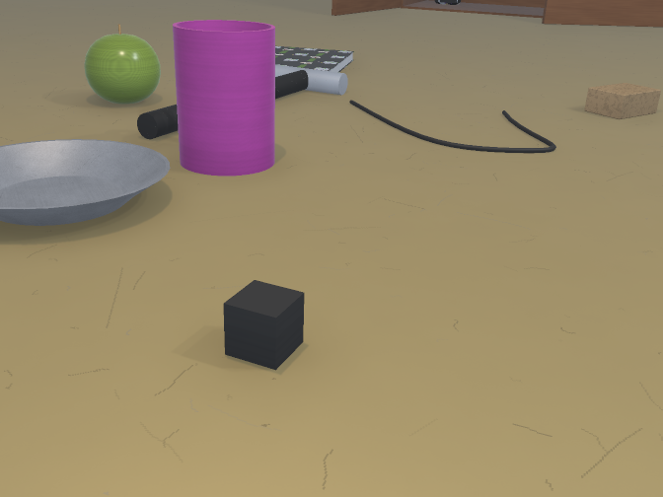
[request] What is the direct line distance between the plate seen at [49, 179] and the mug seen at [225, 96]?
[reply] It's about 148 mm.
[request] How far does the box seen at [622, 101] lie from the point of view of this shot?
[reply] Depth: 796 mm.
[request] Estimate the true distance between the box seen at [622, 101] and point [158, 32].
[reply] That's roughly 927 mm.
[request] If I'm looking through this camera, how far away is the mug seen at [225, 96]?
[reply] The mug seen at [225, 96] sits about 535 mm away.
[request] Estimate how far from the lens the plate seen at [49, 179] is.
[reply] Around 524 mm.
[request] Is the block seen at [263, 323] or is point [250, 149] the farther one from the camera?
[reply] My answer is point [250, 149].
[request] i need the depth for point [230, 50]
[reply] I'd estimate 522 mm.
